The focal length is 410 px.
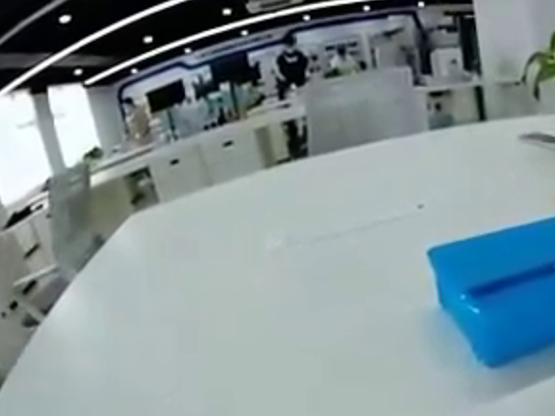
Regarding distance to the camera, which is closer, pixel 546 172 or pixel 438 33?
pixel 546 172

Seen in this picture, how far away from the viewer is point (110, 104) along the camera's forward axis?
5442 mm

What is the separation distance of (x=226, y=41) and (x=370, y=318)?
5307mm

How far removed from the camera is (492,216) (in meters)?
0.485

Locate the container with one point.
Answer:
(532, 289)

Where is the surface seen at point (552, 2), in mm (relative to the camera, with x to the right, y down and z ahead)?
(1789, -1606, 2189)

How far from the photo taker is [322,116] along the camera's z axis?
5.418ft

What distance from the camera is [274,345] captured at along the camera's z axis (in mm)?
371

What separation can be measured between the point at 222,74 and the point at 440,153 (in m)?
4.624

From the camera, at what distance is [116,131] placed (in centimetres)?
547.7

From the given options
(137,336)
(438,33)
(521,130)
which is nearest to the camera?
(137,336)

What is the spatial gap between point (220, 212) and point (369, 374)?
0.604 metres

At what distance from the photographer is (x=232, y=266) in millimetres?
575

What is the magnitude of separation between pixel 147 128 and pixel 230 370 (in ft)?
16.088

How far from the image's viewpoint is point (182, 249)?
0.720 metres

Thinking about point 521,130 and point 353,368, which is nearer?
point 353,368

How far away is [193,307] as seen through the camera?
497mm

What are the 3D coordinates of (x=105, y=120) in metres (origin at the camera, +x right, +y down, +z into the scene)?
(-2.484, -1.261, 5.293)
